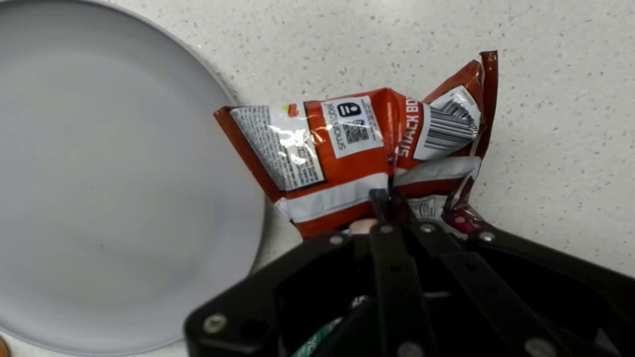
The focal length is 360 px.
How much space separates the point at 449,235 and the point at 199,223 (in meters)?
0.20

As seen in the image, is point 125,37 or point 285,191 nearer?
point 285,191

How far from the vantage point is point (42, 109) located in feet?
0.84

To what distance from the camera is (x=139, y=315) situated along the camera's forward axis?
0.949 feet

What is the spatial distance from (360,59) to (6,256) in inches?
12.05

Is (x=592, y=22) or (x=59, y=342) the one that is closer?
(x=592, y=22)

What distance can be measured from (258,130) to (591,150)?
245 mm

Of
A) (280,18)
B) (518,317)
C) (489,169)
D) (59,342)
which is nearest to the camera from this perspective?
(518,317)

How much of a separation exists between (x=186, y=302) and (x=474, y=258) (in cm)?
24.7

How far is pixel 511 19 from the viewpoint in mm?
242

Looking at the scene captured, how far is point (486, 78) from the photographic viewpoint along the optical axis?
0.16m

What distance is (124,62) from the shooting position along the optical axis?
9.71 inches

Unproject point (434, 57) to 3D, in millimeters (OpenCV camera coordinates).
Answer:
(78, -83, 248)

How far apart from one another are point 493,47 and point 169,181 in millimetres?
246

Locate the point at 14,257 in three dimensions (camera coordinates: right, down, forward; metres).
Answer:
(-0.235, 0.060, 0.281)

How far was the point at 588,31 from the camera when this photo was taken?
244 millimetres

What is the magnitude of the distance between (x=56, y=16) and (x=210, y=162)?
135mm

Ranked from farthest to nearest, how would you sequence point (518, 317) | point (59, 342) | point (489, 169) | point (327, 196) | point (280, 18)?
1. point (59, 342)
2. point (489, 169)
3. point (280, 18)
4. point (327, 196)
5. point (518, 317)

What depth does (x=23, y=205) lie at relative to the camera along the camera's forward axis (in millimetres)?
271

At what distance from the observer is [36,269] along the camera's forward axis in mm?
283

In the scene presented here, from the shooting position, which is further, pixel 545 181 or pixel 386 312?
pixel 545 181

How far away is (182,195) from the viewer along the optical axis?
26.9 centimetres

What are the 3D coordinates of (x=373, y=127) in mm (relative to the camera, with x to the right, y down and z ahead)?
(23, -23, 160)
